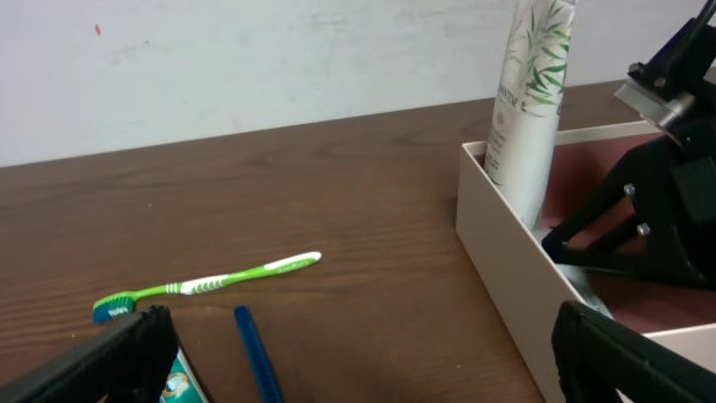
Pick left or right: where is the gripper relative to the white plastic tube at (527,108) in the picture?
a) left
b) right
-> a)
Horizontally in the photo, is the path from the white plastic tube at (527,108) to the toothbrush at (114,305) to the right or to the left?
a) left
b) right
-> a)
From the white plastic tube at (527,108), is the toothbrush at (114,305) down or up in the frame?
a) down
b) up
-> a)
